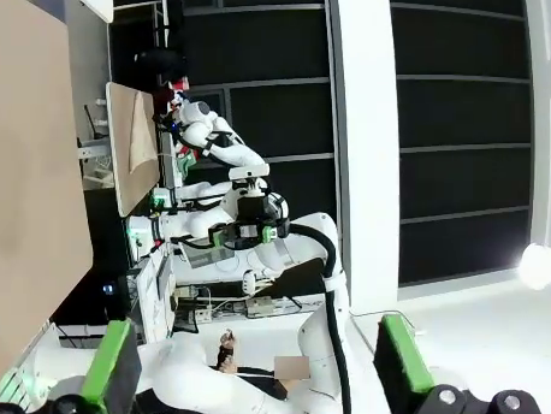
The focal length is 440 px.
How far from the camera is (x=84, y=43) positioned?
11.964 feet

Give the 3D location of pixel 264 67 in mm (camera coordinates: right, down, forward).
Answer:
(-124, -1594, 4822)

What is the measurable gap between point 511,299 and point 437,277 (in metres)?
1.04

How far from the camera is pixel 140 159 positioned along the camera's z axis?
2.21 m

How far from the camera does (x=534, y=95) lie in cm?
507.1

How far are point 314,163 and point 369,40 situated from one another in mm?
1555

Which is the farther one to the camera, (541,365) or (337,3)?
(337,3)

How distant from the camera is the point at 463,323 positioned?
174.94 inches

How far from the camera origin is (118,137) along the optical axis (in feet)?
5.89

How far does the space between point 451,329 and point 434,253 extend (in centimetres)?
120.5

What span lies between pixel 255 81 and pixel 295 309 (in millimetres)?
2674

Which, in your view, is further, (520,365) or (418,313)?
(418,313)

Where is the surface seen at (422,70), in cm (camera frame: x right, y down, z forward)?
(177.0, -162.6, 483.4)

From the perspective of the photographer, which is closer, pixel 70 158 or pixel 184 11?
pixel 70 158

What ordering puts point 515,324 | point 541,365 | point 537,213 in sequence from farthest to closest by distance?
point 537,213 → point 515,324 → point 541,365

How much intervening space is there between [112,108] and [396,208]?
3.79 meters

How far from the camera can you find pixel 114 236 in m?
1.99

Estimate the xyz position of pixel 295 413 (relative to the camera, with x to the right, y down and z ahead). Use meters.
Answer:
(0.047, 0.456, 0.891)

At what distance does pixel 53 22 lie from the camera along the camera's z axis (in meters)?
0.80

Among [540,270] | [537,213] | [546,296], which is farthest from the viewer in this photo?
[537,213]

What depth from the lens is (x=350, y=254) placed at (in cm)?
488.1

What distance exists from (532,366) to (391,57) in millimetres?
3584

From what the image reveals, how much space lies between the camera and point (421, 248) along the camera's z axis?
5.27 meters
